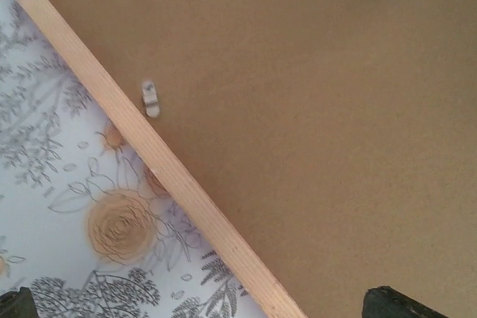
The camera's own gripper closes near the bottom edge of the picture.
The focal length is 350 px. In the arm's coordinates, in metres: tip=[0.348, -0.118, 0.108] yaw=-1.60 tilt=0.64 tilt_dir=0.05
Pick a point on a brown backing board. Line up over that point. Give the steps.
Brown backing board: at (344, 122)
Going straight down, the gripper lands at: (208, 281)
Gap right in the image ≈ 0.077 m
Gap up in the image ≈ 0.085 m
Image right, in the arm's axes = (cos(yaw), sin(yaw)) = (cos(-1.60), sin(-1.60)) = (-0.029, -1.000)
Image up, in the arm's axes = (-sin(yaw), cos(yaw)) = (1.000, -0.029)
Move = gap right * image right + gap up * image up = 0.077 * (-0.029, -1.000) + 0.085 * (1.000, -0.029) = (0.083, -0.079) m
New position = tip + move = (0.348, -0.118) + (0.083, -0.079) = (0.431, -0.197) m
Length of the move = sqrt(0.083^2 + (-0.079)^2) = 0.115 m
Lined up before moving (within 0.02 m)? 0.115 >= 0.02, so no
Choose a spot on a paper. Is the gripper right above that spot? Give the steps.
Paper: at (6, 198)
Going straight down, the gripper lands at: (208, 281)
Gap right in the image ≈ -0.119 m
Gap up in the image ≈ 0.048 m
Image right, in the arm's axes = (cos(yaw), sin(yaw)) = (cos(-1.60), sin(-1.60)) = (-0.029, -1.000)
Image up, in the arm's axes = (-sin(yaw), cos(yaw)) = (1.000, -0.029)
Move = gap right * image right + gap up * image up = -0.119 * (-0.029, -1.000) + 0.048 * (1.000, -0.029) = (0.051, 0.118) m
New position = tip + move = (0.348, -0.118) + (0.051, 0.118) = (0.399, 0.000) m
Length of the move = sqrt(0.051^2 + 0.118^2) = 0.129 m
Lined up (within 0.02 m)? 0.129 >= 0.02, so no
